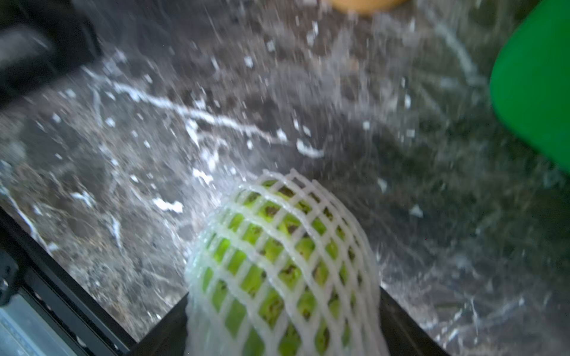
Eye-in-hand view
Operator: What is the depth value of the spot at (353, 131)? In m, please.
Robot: 0.143
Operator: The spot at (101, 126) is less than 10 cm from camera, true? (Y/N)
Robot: N
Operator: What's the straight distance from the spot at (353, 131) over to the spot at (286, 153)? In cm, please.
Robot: 5.1
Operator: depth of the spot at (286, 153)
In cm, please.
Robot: 15.5
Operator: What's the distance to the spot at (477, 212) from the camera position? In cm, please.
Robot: 13.1
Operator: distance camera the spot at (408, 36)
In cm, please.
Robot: 13.1
